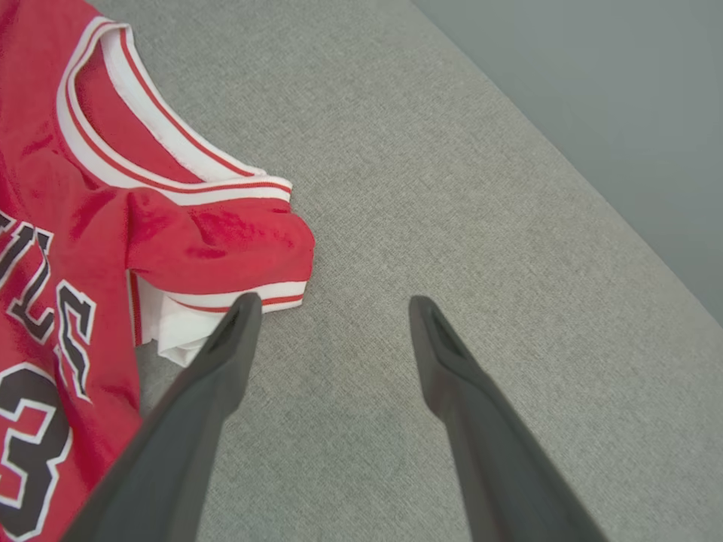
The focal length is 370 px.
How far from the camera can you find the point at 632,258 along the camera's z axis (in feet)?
0.963

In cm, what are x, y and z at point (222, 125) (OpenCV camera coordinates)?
(-8.6, -9.0, 21.9)

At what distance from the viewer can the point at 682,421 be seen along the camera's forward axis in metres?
0.271

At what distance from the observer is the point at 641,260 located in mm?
296

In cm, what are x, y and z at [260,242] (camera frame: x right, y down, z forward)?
(-5.3, -1.5, 18.9)

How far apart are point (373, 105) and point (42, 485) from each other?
0.279 m

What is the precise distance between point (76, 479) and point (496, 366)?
23.2cm

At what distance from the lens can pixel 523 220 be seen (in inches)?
10.53

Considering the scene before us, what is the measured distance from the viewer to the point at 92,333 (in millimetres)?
150

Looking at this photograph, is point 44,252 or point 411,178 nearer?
point 44,252

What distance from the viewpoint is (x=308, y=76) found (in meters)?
0.242

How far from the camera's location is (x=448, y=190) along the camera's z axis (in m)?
0.253

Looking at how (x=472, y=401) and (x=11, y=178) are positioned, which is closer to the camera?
(x=472, y=401)

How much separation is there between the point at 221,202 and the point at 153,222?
0.167ft

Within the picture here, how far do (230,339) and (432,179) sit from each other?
199 millimetres

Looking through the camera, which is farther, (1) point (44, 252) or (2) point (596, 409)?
(2) point (596, 409)

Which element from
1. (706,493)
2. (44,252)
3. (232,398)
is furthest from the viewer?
(706,493)

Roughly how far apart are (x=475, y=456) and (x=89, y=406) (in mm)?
173

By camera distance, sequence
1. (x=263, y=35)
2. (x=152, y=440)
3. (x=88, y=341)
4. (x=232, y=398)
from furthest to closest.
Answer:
(x=263, y=35) → (x=88, y=341) → (x=232, y=398) → (x=152, y=440)

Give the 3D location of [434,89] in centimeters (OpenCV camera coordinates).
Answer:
(5.2, -13.1, 27.2)

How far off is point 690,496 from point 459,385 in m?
0.301

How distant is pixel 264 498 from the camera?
0.629 feet

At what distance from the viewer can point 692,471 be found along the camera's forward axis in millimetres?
265
